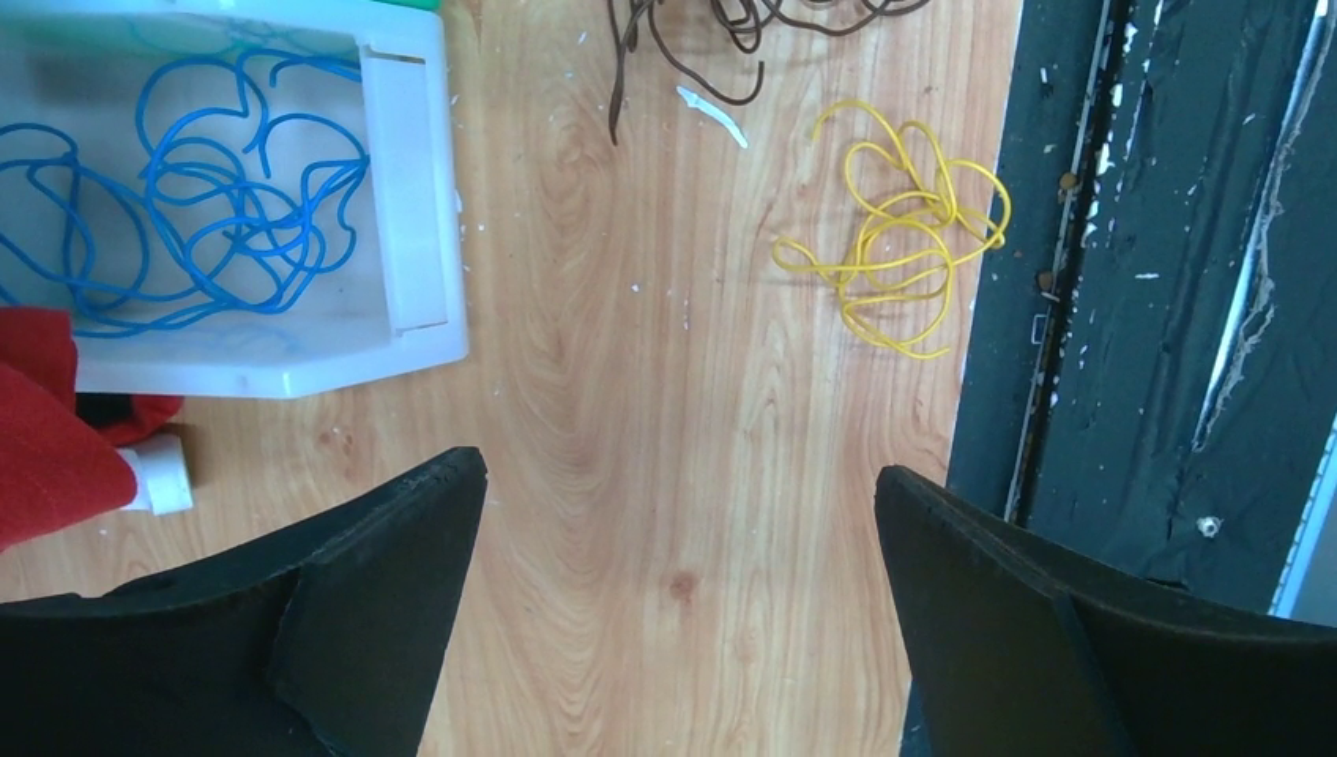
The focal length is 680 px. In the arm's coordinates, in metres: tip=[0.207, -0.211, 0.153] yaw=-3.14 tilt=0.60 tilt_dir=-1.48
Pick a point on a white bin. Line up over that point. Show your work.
White bin: at (374, 324)
Going straight down, the gripper lands at: (702, 337)
Error right in the picture ≈ -0.125 m
Error up in the picture ≈ 0.008 m
Picture right, in the arm's axes = (cos(yaw), sin(yaw)) = (cos(-3.14), sin(-3.14)) = (-1.000, -0.002)
Picture up, in the arm's axes = (-sin(yaw), cos(yaw)) = (0.002, -1.000)
Move = error right * picture right + error up * picture up = -0.125 * (-1.000, -0.002) + 0.008 * (0.002, -1.000) = (0.125, -0.008) m
New position = tip + move = (0.207, -0.211) + (0.125, -0.008) = (0.332, -0.219) m
Distance to move = sqrt(0.125^2 + (-0.008)^2) = 0.125 m
Lined up already (within 0.02 m)? 0.125 >= 0.02, so no
